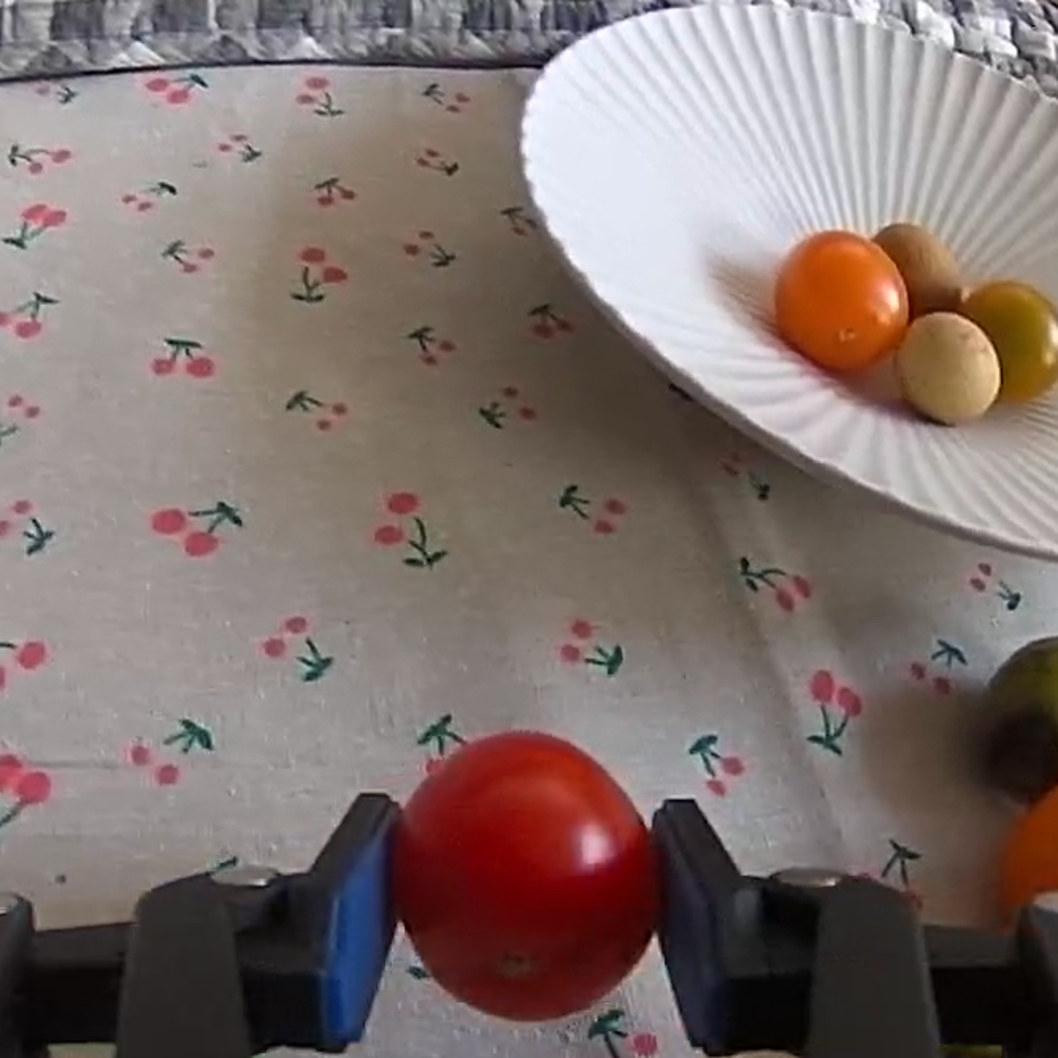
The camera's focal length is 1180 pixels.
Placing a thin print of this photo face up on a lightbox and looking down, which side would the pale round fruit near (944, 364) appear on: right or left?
right

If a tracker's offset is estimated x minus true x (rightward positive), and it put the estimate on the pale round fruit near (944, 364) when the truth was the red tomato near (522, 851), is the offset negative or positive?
positive

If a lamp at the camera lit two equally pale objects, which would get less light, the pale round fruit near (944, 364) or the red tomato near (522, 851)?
the pale round fruit

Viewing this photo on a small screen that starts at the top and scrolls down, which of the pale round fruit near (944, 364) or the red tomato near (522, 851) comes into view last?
the red tomato

